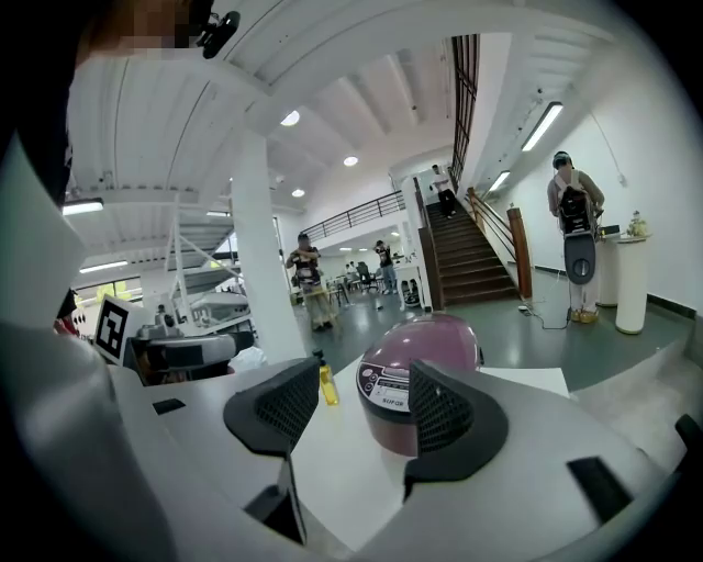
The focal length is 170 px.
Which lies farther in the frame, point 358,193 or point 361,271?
point 358,193

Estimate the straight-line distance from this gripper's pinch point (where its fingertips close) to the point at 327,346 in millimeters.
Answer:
2373

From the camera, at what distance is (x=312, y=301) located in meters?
2.690

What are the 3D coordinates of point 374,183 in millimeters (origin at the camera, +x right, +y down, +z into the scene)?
(590, -4169, 6632)

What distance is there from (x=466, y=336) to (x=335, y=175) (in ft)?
28.077

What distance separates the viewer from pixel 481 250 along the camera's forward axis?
2.844m

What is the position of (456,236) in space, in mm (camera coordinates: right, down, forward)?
(2308, -1028, 3602)

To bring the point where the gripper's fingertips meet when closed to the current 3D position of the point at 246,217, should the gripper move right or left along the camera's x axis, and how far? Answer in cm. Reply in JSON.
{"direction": "left", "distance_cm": 83.5}

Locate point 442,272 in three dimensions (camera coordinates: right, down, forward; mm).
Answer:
(1559, -122, 2977)

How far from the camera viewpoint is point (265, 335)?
110.2cm

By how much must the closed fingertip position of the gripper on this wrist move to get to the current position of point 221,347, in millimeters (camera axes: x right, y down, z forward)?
(-134, 16, 25)

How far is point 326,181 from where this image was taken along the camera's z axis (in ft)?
23.948

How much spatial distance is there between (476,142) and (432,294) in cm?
268.4

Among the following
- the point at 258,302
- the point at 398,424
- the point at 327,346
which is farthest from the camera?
the point at 327,346

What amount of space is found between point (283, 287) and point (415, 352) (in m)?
1.176

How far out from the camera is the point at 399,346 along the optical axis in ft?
1.137

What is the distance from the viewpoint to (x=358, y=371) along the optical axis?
12.66 inches

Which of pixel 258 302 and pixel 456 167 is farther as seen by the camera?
pixel 456 167

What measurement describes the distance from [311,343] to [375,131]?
25.205ft

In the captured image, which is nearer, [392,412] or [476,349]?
[392,412]

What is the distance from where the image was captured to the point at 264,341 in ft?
3.706

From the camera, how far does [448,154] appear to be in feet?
17.612

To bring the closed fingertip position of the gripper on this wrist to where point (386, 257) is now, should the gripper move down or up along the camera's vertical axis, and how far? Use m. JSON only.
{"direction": "up", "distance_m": 0.659}

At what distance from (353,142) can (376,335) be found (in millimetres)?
7411

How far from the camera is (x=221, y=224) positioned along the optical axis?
3.988ft

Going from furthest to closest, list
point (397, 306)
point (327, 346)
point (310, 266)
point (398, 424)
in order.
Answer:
1. point (397, 306)
2. point (310, 266)
3. point (327, 346)
4. point (398, 424)

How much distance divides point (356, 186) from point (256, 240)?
276.25 inches
